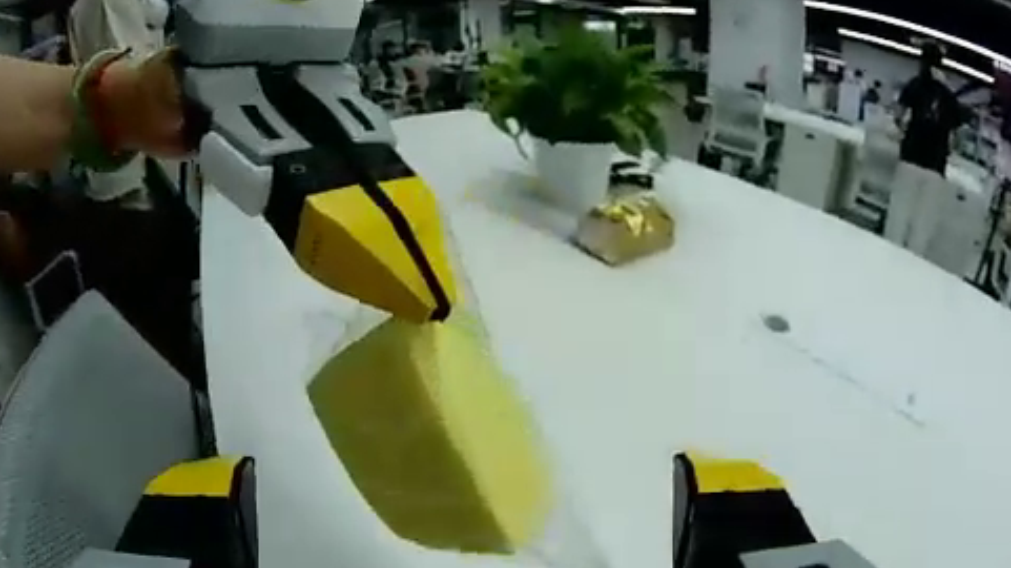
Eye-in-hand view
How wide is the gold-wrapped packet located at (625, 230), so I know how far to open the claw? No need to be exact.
4 inches
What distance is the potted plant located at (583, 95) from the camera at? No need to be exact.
26 inches
